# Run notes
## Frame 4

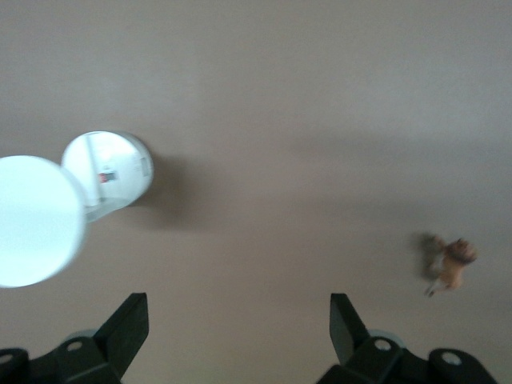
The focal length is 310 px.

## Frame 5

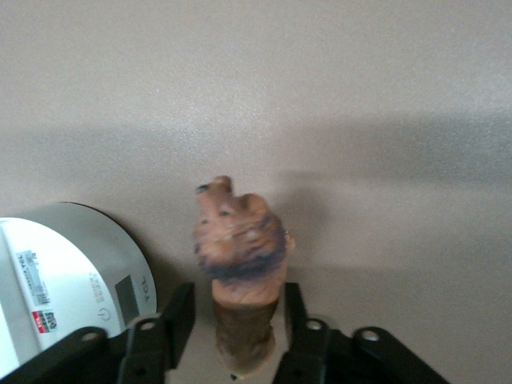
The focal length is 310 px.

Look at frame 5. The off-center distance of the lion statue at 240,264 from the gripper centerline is 0.2 inches to the right.
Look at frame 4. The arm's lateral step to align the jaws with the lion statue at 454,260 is 12.4 inches to the right.
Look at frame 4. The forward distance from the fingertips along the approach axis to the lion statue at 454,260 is 12.2 inches.
